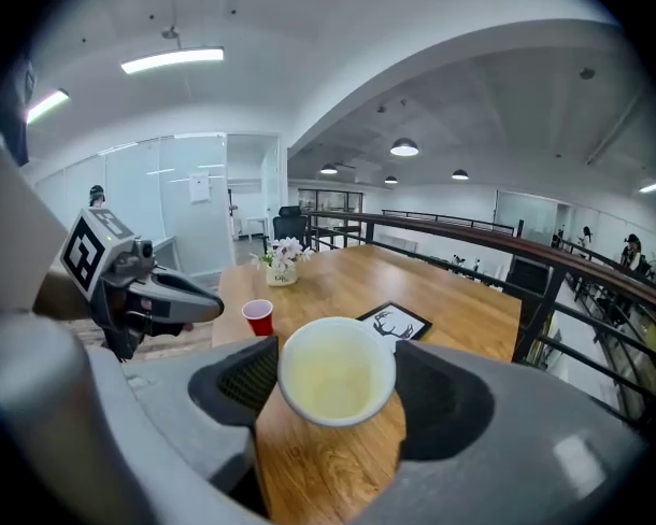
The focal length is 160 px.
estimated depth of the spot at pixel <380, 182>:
5.95 m.
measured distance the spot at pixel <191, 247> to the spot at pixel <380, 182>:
6.45 m.
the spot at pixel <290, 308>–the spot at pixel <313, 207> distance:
6.00 m.
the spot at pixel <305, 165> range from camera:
4.85 m.
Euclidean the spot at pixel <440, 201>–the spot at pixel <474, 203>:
1.21 m.
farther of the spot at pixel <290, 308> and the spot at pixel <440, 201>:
The spot at pixel <440, 201>.
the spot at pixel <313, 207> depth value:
6.04 m.
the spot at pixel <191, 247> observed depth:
2.34 m.
